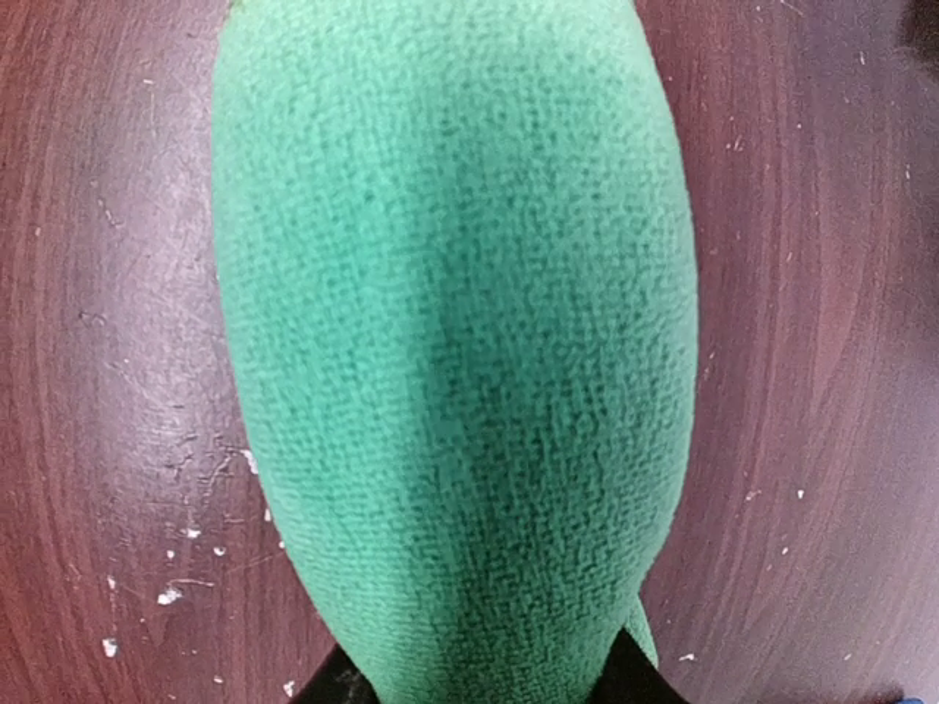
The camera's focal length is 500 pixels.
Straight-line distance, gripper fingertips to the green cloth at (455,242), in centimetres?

~8.0 cm

